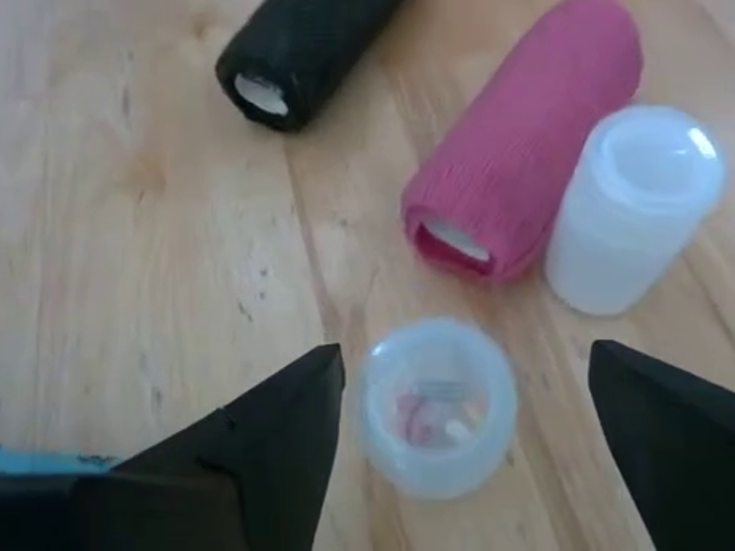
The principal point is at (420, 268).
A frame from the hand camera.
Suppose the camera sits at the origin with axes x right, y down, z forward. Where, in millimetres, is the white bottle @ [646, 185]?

(51, -19, 117)

